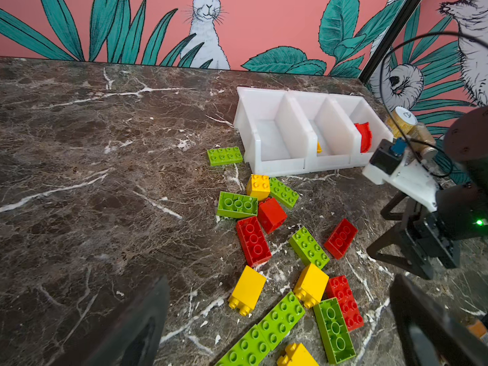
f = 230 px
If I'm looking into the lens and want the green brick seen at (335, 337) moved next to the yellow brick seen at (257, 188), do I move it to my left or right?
right
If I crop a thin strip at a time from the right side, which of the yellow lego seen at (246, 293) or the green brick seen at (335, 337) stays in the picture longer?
the yellow lego
